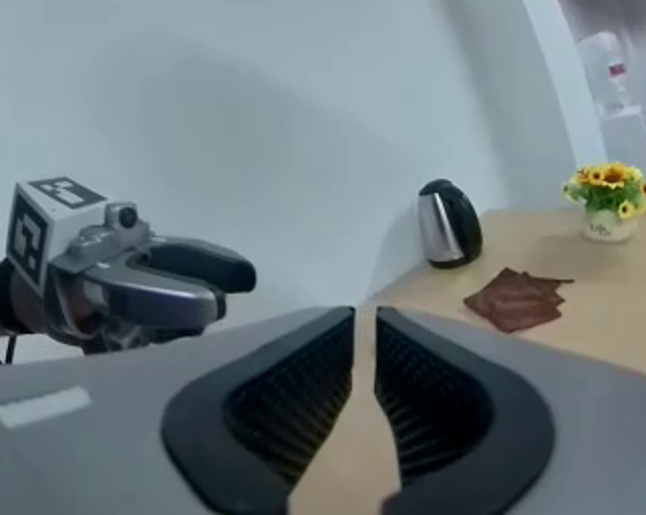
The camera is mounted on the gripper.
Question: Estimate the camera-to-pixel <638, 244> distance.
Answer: It's about 44.0 centimeters away.

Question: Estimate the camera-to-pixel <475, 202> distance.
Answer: It's about 97.2 centimeters away.

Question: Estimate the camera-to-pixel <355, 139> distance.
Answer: It's about 74.4 centimeters away.

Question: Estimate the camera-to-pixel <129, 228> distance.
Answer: It's about 23.5 centimeters away.

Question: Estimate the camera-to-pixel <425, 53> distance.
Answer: It's about 81.4 centimeters away.

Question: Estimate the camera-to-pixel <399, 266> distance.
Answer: It's about 85.0 centimeters away.

